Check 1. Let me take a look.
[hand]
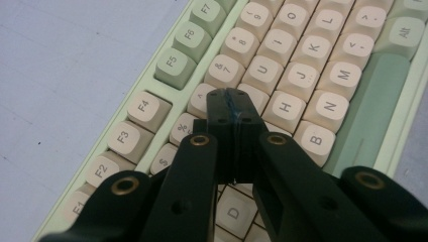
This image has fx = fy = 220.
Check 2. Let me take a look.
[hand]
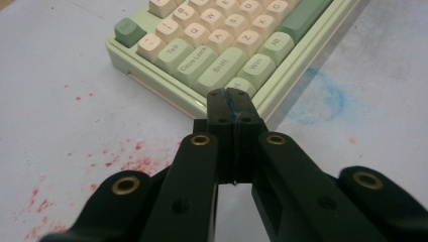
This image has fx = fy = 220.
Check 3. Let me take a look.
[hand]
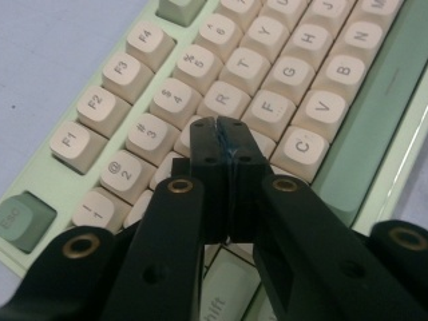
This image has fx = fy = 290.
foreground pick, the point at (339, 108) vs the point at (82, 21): the point at (339, 108)
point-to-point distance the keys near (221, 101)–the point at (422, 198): 95 millimetres
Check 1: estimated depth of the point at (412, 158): 120 millimetres
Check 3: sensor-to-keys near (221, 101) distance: 121 millimetres
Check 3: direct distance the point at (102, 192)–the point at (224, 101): 62 millimetres
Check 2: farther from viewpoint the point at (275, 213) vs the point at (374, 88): the point at (374, 88)
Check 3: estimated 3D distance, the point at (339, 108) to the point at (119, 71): 92 millimetres
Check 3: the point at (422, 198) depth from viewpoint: 127 millimetres
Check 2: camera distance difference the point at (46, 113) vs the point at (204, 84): 52 millimetres
